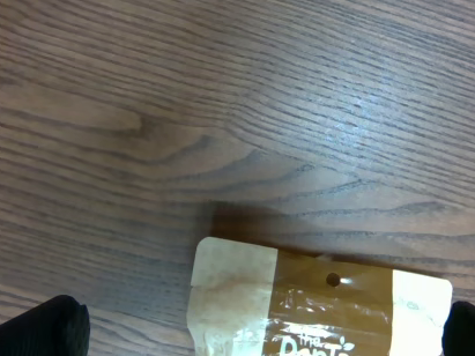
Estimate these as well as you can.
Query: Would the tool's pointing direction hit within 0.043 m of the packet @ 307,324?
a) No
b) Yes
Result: a
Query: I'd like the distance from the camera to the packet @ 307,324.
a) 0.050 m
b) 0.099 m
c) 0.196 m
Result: c
